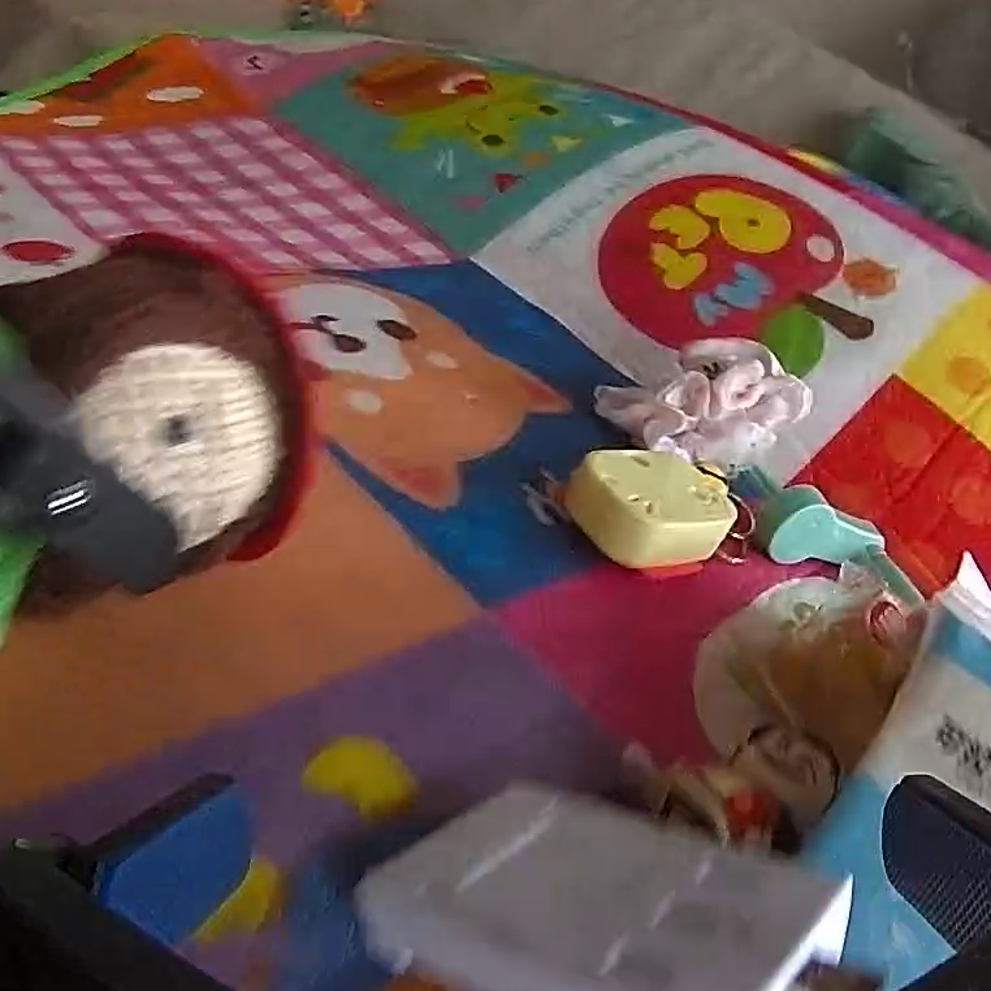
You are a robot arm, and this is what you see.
After turning this image a quarter turn clockwise, is the knitted doll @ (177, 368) below or above the yellow toy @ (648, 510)?
=> above
If the robot grabbed the yellow toy when it meant to grab the knitted doll, did it err to the left or right?
=> right
If the knitted doll is ranked as less distant from the camera than the yellow toy, is that ranking wrong or correct?
=> correct
To stretch a string straight from the camera to one object, which needs the longer string, the knitted doll or the yellow toy?
=> the yellow toy
